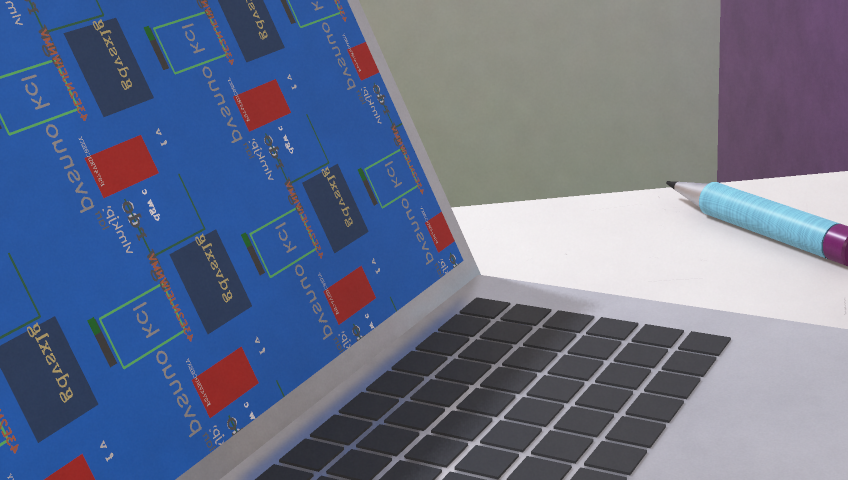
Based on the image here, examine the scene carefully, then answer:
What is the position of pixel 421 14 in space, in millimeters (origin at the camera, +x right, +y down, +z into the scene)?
(-6, -520, 3078)

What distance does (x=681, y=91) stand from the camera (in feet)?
9.522

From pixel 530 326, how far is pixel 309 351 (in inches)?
3.83

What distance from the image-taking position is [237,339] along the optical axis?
1.530ft

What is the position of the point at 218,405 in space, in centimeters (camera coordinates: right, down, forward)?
(-6.9, 5.6, 45.1)

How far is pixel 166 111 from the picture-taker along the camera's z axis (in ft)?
1.539

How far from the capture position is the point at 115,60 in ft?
1.497

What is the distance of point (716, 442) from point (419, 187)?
190 millimetres

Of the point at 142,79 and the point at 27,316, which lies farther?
the point at 142,79

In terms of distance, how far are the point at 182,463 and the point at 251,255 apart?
0.086 m

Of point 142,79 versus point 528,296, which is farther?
point 528,296

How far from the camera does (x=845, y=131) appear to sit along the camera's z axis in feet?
5.805

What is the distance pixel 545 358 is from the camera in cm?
51.2

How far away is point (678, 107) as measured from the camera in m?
2.917

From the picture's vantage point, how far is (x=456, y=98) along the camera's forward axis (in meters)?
3.117

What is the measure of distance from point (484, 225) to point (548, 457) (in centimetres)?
26.2

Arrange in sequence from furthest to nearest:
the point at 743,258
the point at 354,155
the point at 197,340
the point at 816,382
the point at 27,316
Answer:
the point at 743,258, the point at 354,155, the point at 816,382, the point at 197,340, the point at 27,316
